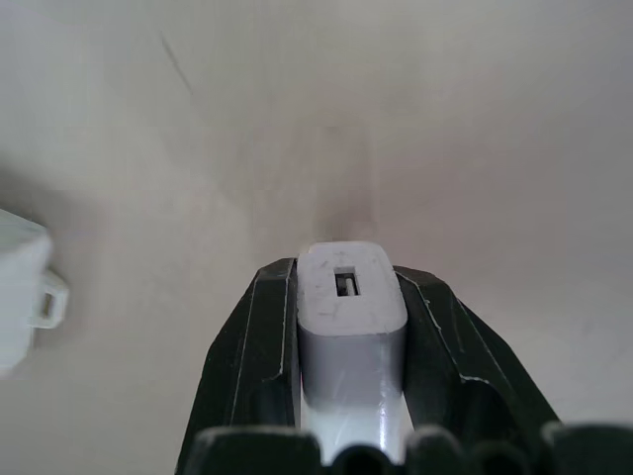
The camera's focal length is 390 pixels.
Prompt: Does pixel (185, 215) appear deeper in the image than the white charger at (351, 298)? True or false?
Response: true

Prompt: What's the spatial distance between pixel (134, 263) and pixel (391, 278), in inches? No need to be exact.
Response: approximately 3in

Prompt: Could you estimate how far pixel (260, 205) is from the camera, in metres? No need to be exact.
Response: approximately 0.12m

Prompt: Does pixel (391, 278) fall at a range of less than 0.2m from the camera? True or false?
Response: true

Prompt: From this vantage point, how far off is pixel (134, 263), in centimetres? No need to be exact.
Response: approximately 13cm

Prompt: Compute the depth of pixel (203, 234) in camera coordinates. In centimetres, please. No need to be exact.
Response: approximately 12cm

